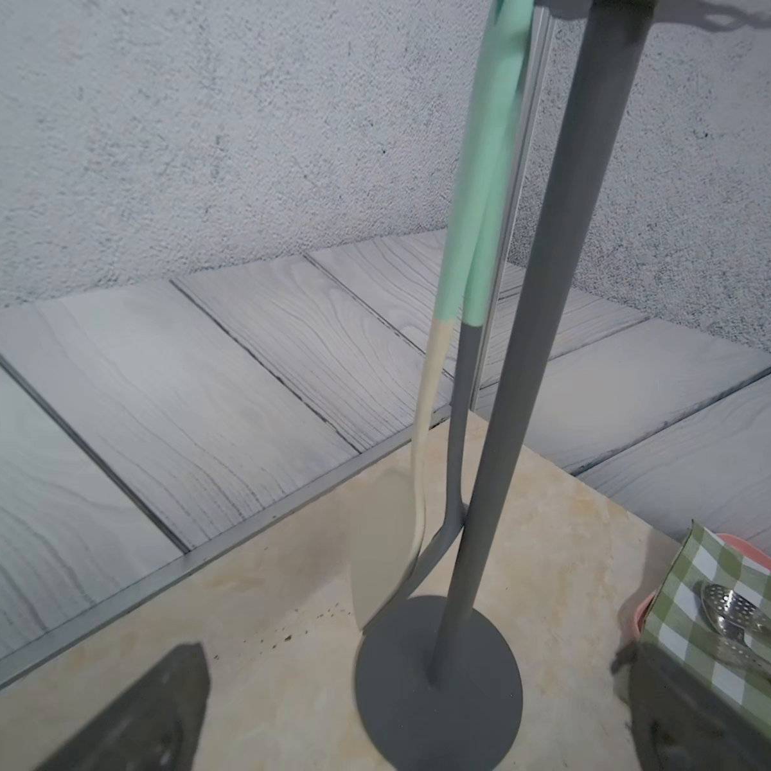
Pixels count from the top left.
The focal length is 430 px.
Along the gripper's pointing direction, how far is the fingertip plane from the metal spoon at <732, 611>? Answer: That'd be 21 cm.
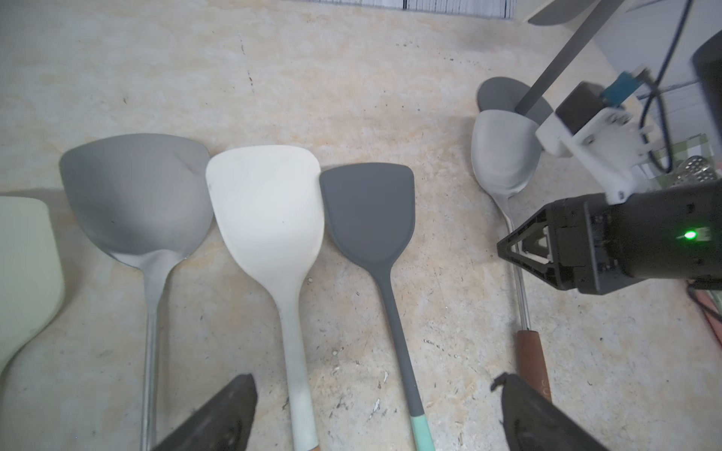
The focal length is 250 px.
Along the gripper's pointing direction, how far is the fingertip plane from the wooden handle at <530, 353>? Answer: That'd be 10 cm.
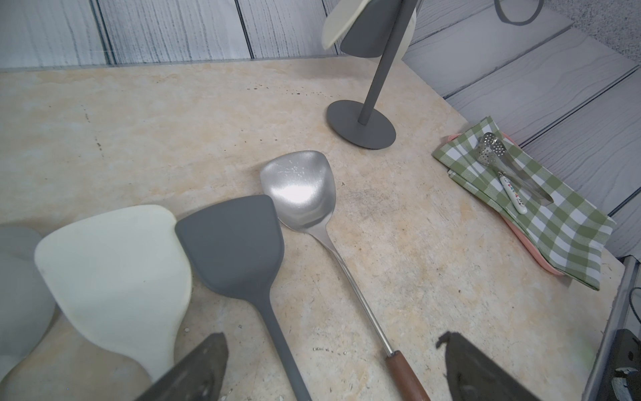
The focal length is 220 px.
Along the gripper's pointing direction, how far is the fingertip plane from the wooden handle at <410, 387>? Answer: That'd be 6 cm.
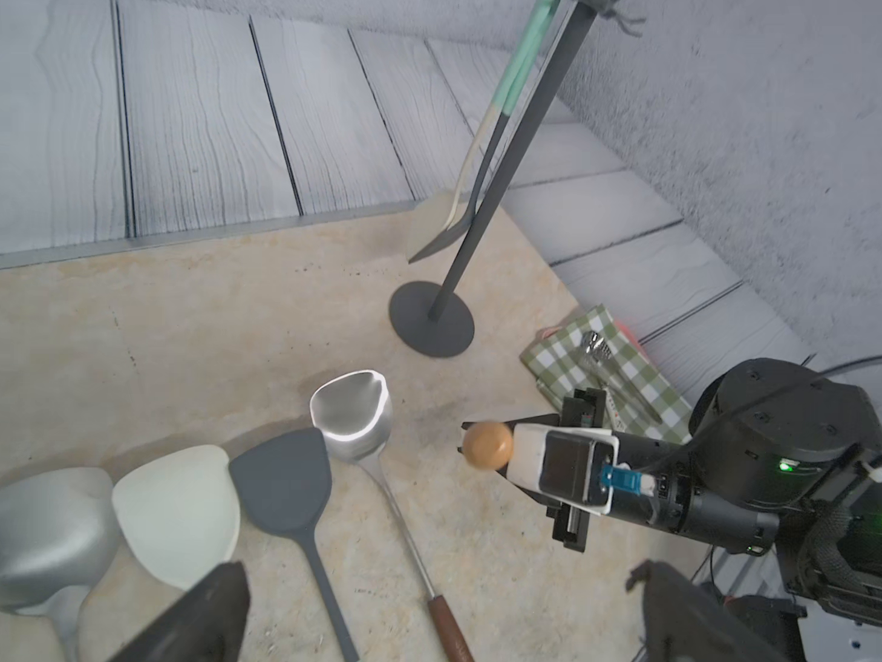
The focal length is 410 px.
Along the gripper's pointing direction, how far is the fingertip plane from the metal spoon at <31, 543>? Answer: That'd be 15 cm.
